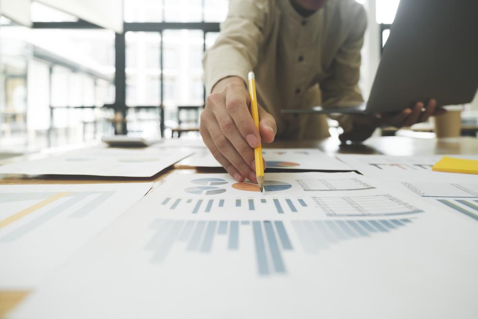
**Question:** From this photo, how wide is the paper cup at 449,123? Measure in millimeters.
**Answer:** 101

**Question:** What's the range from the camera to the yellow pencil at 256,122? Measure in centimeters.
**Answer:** 40.4

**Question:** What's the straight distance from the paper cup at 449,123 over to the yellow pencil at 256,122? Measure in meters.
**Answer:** 0.987

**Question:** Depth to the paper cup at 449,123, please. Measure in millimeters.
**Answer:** 1105

